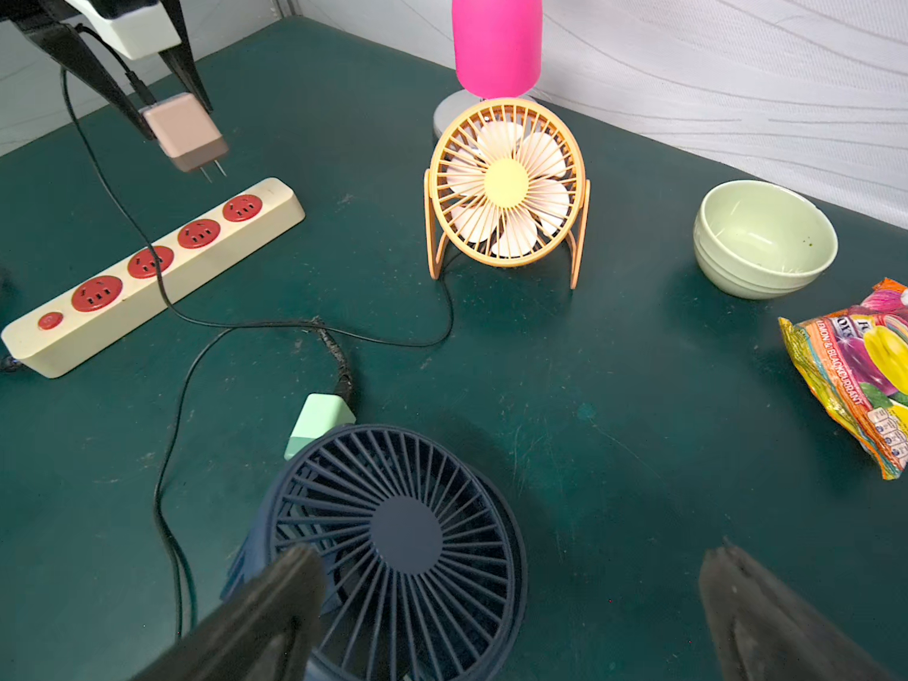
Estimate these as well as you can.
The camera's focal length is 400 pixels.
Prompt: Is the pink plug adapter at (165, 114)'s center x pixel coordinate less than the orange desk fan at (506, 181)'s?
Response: Yes.

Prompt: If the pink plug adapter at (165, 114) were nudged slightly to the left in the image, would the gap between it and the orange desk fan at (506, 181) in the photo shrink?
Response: No.

